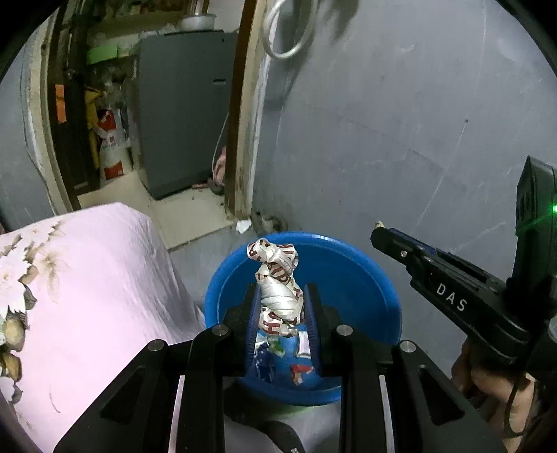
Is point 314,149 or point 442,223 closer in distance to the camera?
point 442,223

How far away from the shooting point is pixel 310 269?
0.39 m

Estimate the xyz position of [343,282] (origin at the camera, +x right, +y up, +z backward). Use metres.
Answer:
(0.114, -0.085, -0.368)

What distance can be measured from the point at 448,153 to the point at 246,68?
662mm

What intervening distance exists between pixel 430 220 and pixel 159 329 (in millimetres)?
586

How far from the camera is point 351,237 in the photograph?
689 millimetres

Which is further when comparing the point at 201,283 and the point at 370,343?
the point at 201,283

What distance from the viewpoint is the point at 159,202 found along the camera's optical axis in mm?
1008

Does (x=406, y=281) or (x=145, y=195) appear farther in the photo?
(x=145, y=195)

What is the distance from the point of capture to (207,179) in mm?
1146

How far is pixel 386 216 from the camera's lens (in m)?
0.56

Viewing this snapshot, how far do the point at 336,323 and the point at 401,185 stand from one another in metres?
0.53

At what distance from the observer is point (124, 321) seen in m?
0.12

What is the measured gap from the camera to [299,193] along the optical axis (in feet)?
2.66

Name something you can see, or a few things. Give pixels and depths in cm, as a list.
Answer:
- blue plastic tub (366, 279): 32.4 cm
- white scrap (243, 227): 94.4 cm

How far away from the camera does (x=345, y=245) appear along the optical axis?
1.156ft

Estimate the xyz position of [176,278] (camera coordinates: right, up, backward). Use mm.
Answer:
(-158, -67, -295)

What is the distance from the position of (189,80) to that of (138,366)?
1050 mm
